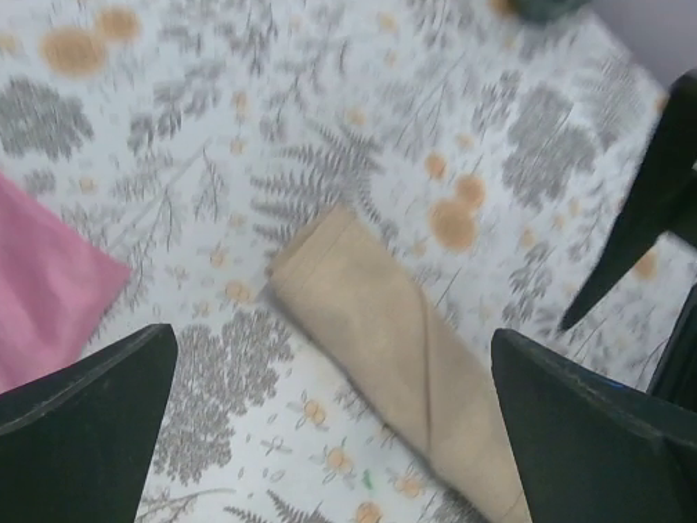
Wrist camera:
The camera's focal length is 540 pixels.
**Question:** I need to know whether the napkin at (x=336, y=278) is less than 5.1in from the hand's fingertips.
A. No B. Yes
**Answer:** A.

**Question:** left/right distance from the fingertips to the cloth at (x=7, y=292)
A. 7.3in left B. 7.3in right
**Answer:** A.

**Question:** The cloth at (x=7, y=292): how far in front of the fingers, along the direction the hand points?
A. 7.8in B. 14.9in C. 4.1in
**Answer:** C.

